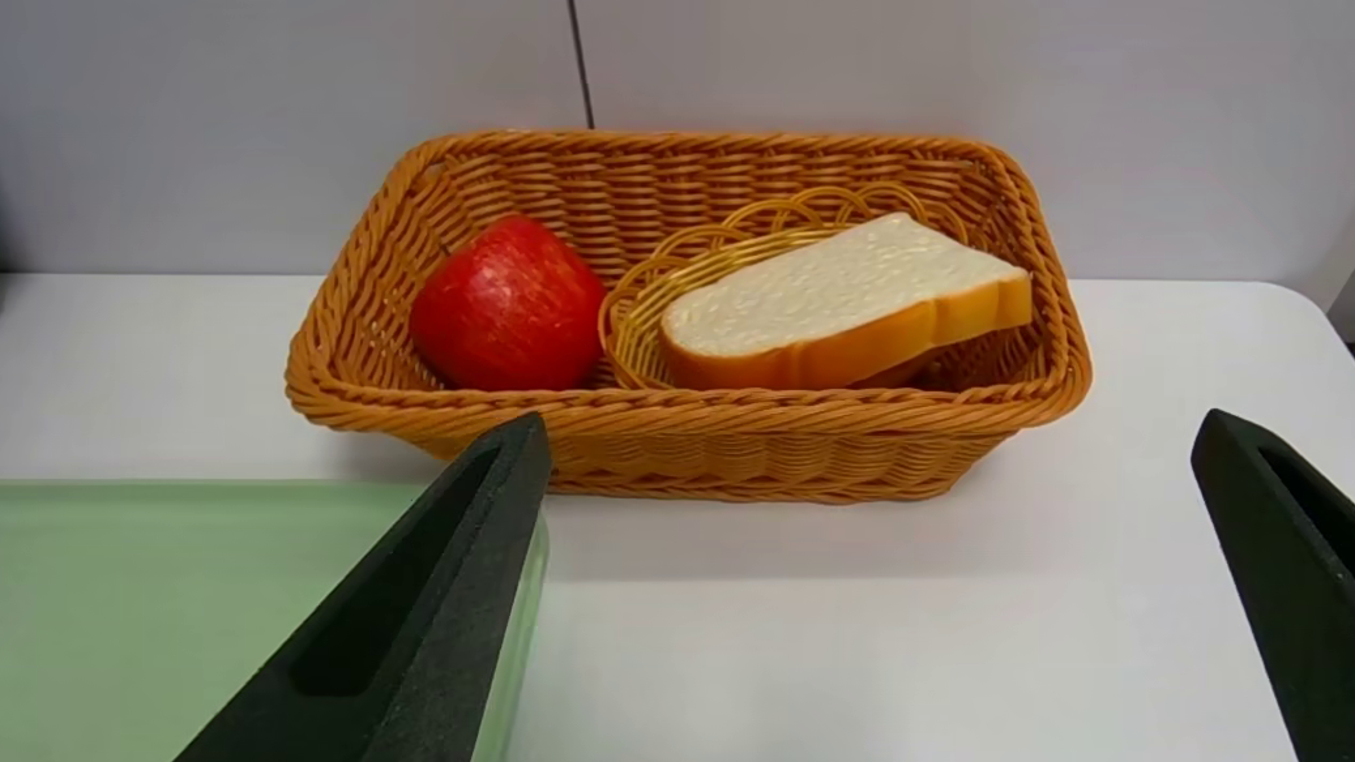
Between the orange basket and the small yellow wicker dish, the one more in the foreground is the orange basket.
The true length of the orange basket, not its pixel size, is 29.6 cm.
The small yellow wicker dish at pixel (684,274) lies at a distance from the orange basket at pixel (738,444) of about 10.7 cm.
